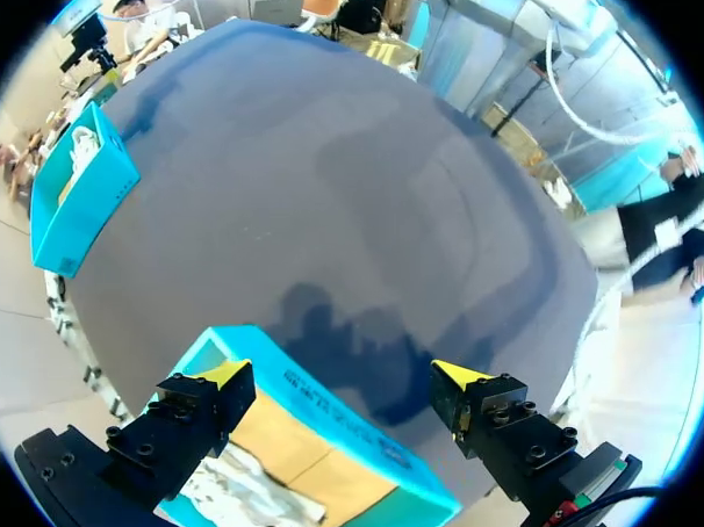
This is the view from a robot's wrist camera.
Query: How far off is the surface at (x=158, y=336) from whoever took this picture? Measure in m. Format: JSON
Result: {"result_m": 0.298}
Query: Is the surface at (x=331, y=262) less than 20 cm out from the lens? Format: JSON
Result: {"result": false}
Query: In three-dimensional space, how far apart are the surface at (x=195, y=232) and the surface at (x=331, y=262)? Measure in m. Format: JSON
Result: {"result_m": 0.233}
